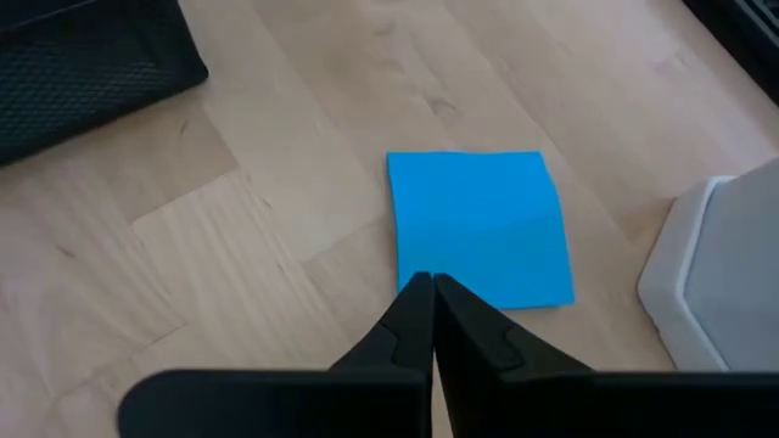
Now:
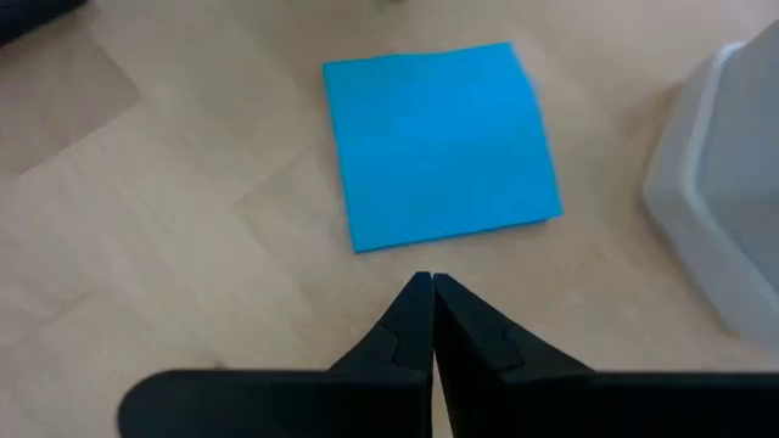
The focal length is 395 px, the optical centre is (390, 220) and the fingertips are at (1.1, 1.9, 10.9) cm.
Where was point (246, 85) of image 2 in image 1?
[323, 164]
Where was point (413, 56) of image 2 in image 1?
[461, 154]
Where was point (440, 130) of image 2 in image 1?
[478, 218]
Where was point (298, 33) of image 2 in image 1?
[369, 125]
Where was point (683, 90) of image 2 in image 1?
[677, 203]
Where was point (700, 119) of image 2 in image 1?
[691, 235]
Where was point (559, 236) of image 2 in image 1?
[569, 321]
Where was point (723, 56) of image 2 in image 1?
[712, 185]
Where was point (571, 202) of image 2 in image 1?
[581, 292]
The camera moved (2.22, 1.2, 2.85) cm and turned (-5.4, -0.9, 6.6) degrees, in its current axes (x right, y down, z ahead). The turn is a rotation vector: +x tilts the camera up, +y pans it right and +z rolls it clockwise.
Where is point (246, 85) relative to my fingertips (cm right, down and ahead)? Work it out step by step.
In image 1: (323, 164)
Lens distortion: small
With the camera's turn undone = (323, 164) rotated by (5.4, 0.9, -6.6) degrees = (320, 134)
Disparity in x = 320 - 246 = 74 px
Pixels from centre = 320 - 390 = -70 px
Depth = (focal length · move right - pixels from centre · move ahead) / disparity = (395 · 2.22 - (-70) · 2.85) / 74 = (876.9 - (-199.5)) / 74 = 1076.4 / 74 = 14.5 cm
Right of the camera = (x - centre x) · depth / focal length = (246 - 390) · 14.5 / 395 = -5.3 cm
Down from the camera = (y - centre y) · depth / focal length = (85 - 220) · 14.5 / 395 = -5.0 cm
From the fingertips = (right, down, depth) - fingertips = (-5.3, -5.0, 14.5) - (1.1, 1.9, 10.9) = (-6.4, -6.9, 3.6) cm
Would the fingertips close on that exact spot? no
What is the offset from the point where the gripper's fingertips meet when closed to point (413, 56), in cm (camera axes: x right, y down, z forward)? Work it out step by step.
In image 1: (461, 154)
Lens distortion: small
With the camera's turn undone = (461, 154) rotated by (5.4, 0.9, -6.6) degrees = (459, 106)
Disparity in y = 106 - 56 = 50 px
Pixels from centre = 106 - 220 = -114 px
Depth = (focal length · move down - pixels from centre · move ahead) / disparity = (395 · 1.2 - (-114) · 2.85) / 50 = (474 - (-324.9)) / 50 = 798.9 / 50 = 16.0 cm
Right of the camera = (x - centre x) · depth / focal length = (413 - 390) · 16.0 / 395 = 0.9 cm
Down from the camera = (y - centre y) · depth / focal length = (56 - 220) · 16.0 / 395 = -6.6 cm
From the fingertips = (right, down, depth) - fingertips = (0.9, -6.6, 16.0) - (1.1, 1.9, 10.9) = (-0.2, -8.5, 5.1) cm
Would the fingertips close on that exact spot? no
